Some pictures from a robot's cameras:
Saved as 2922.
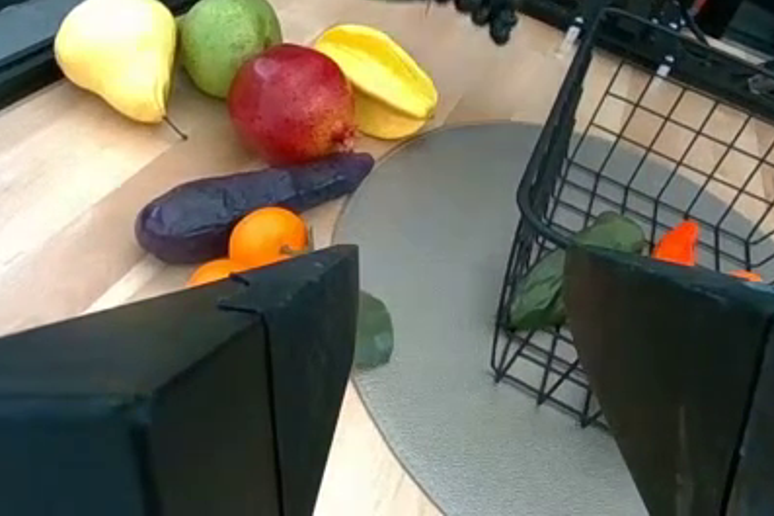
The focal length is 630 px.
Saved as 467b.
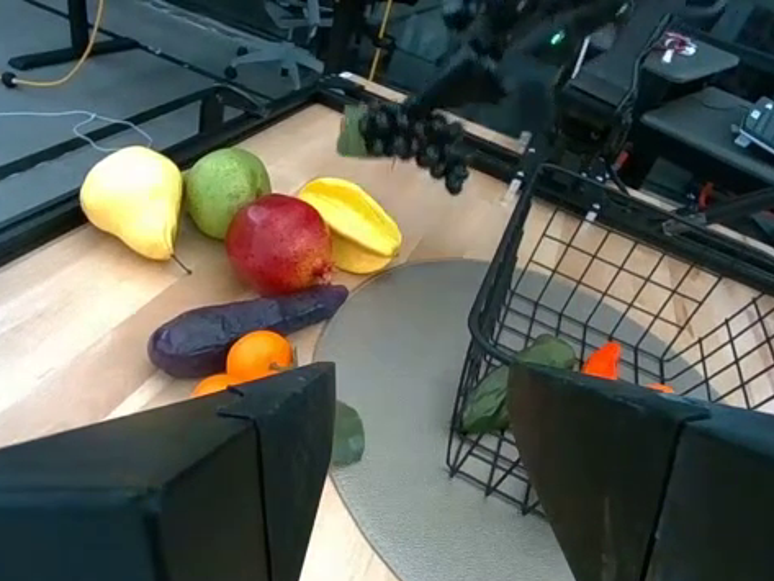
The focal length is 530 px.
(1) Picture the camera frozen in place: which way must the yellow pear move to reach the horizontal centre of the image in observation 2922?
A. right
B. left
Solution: A.
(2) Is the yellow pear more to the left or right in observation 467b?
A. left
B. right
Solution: A.
